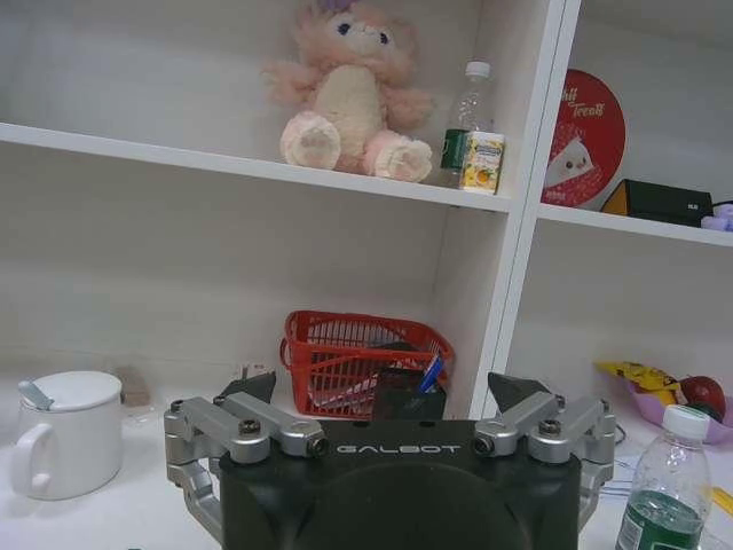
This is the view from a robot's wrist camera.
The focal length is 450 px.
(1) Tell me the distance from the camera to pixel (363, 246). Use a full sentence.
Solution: The distance from the camera to pixel (363, 246) is 0.786 m.
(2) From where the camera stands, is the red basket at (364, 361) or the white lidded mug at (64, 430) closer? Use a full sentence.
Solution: Of the red basket at (364, 361) and the white lidded mug at (64, 430), the lower depth value goes to the white lidded mug.
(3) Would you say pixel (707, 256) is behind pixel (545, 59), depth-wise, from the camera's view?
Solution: yes
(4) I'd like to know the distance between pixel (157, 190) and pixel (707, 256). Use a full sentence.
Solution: Pixel (157, 190) and pixel (707, 256) are 1.034 m apart.
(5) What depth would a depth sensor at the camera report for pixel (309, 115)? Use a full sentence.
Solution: The depth of pixel (309, 115) is 0.569 m.
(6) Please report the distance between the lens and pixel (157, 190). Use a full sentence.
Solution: The camera depth at pixel (157, 190) is 0.724 m.
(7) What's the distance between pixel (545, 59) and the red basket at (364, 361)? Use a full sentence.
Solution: Pixel (545, 59) and the red basket at (364, 361) are 0.445 m apart.
